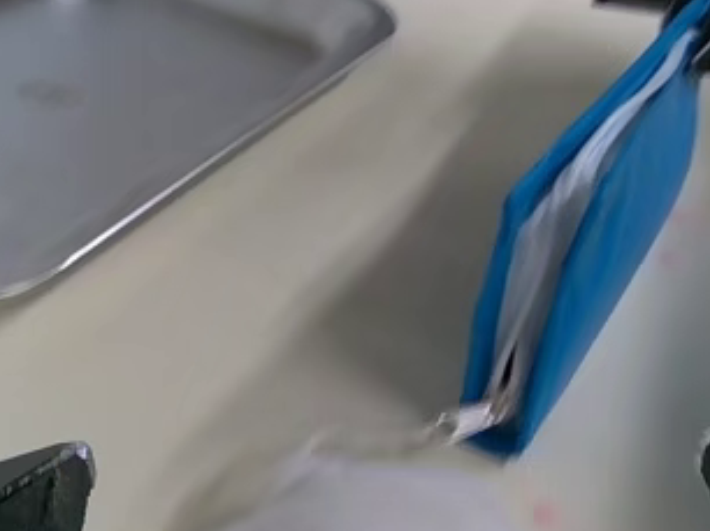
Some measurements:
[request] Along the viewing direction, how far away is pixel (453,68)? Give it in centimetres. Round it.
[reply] Pixel (453,68) sits about 46 centimetres away.
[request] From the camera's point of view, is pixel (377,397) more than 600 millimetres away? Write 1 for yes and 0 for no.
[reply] 0
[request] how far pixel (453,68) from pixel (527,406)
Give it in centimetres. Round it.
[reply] I'd say 25 centimetres.
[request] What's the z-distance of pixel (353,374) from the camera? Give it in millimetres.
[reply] About 272 millimetres from the camera.
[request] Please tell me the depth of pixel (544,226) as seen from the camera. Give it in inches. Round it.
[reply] Estimated at 9 inches.
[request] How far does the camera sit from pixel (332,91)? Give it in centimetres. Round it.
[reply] I'd estimate 42 centimetres.
